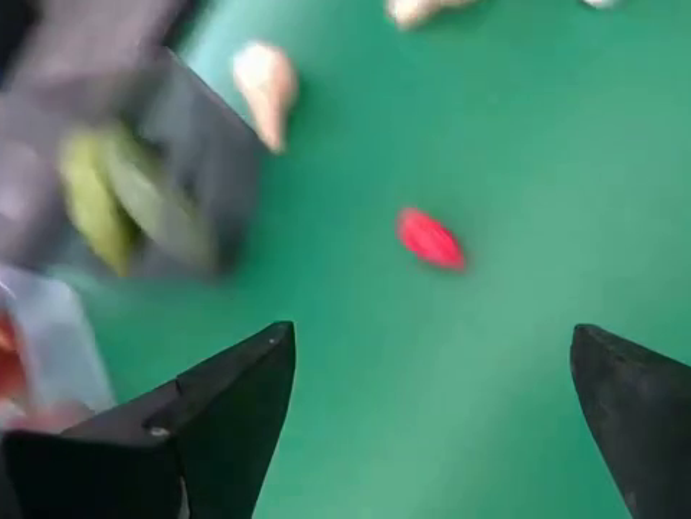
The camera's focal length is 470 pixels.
**Gripper pointing at the small red fruit located at (431,237) with under 12 mm of offset from its axis?**
No

**How far in the gripper's pointing direction does the small red fruit located at (431,237) lie beyond the fingertips? Roughly is fine.**
151 mm

